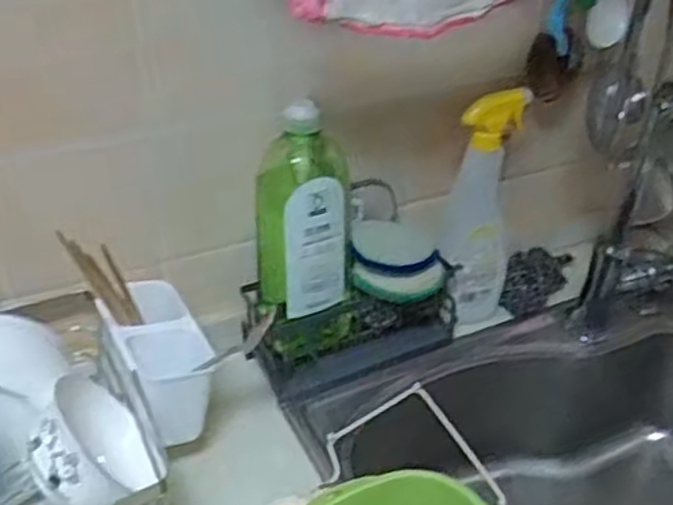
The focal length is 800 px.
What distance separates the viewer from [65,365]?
722mm

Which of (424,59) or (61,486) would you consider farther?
(424,59)

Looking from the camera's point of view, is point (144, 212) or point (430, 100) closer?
point (144, 212)

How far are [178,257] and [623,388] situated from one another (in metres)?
0.64

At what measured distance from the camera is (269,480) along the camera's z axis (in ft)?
2.52

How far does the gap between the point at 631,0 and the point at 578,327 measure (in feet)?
1.28

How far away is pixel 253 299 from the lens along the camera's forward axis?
871mm

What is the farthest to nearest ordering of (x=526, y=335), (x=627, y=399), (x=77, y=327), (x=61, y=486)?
(x=627, y=399)
(x=526, y=335)
(x=77, y=327)
(x=61, y=486)

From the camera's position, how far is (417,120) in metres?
0.93

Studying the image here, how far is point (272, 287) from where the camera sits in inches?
32.51

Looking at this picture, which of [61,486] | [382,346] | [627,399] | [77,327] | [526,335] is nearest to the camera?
[61,486]

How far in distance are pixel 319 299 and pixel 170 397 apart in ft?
0.63

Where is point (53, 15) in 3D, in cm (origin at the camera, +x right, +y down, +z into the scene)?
(-23.9, -20.1, 70.3)

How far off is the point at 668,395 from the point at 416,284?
430 millimetres

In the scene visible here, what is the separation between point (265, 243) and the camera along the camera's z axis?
2.669ft

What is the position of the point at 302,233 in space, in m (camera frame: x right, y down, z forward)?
(-0.033, -0.018, 0.790)

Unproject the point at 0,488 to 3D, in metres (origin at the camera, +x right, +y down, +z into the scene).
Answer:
(-0.254, 0.180, 0.630)

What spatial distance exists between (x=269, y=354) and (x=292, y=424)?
7.6cm

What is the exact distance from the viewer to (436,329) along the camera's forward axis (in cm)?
91.6

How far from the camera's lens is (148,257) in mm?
826

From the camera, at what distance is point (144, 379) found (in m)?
0.72

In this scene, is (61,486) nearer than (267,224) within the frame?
Yes
